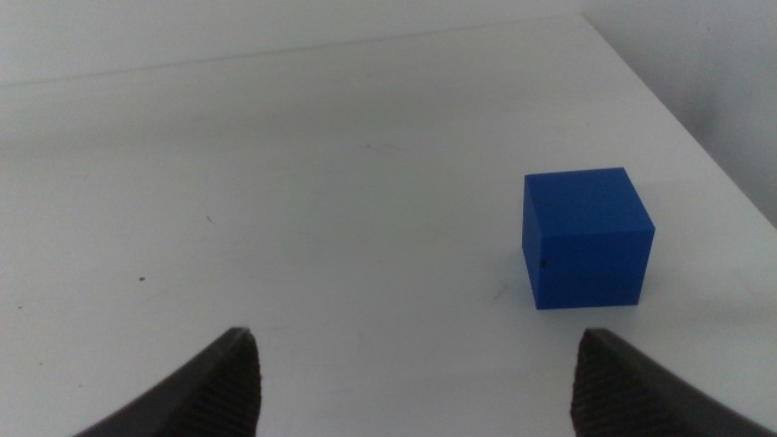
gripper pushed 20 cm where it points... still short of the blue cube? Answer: no
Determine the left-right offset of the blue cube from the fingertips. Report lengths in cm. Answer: right: 8.5
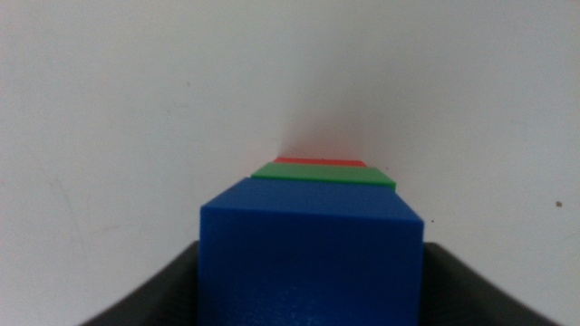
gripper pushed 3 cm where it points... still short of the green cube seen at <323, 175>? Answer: yes
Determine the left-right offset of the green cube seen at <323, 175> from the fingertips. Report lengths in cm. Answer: right: 0.7
